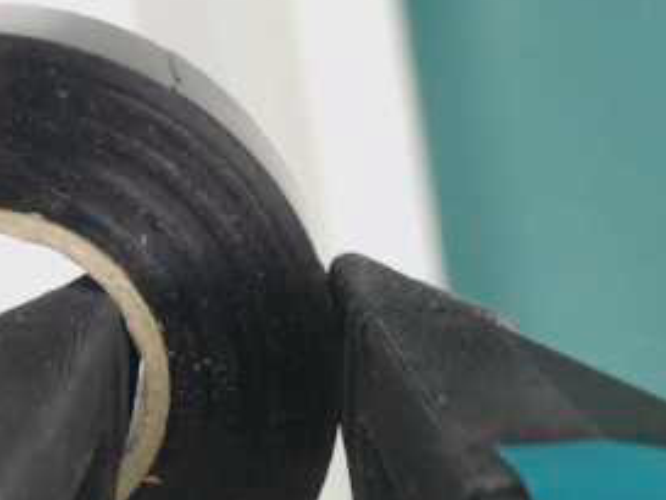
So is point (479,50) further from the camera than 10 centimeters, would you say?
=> Yes
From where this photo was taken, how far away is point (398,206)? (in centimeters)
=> 19.1 centimeters
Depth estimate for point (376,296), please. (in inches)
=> 5.2 inches
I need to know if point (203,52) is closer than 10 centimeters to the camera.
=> No
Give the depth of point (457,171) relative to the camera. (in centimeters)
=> 23.1 centimeters
